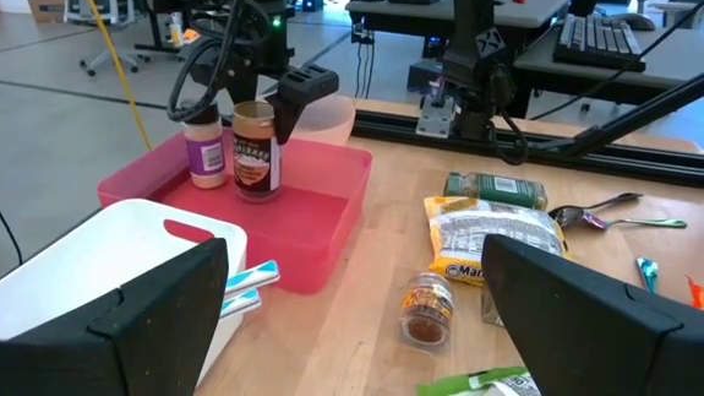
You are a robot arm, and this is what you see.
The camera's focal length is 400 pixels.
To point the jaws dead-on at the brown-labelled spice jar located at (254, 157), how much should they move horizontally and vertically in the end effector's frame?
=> Left 82 millimeters; down 77 millimeters.
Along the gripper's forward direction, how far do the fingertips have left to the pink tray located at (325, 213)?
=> 337 millimeters.
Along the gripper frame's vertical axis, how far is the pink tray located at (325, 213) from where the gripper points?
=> Down 146 millimeters.
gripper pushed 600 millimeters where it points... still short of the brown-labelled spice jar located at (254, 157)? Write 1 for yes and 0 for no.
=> 0
